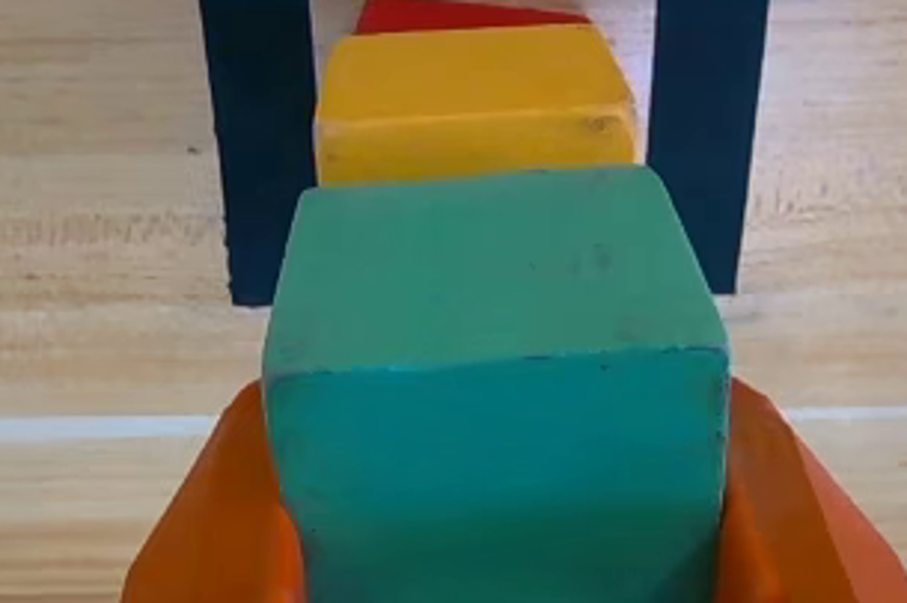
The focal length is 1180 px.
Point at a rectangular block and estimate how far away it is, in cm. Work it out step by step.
Position in the image: (498, 349)
Edge pixels: (271, 445), (725, 416)
Size in pixels = √((725 − 271)² + (445 − 416)²) = 455 px
Real size ≈ 4.2 cm
Depth = focal length × real size / size in pixels = 1180 × 4.2 / 455 = 10.9 cm
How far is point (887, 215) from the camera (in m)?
0.227
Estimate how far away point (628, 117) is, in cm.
13.8
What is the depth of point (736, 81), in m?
0.215
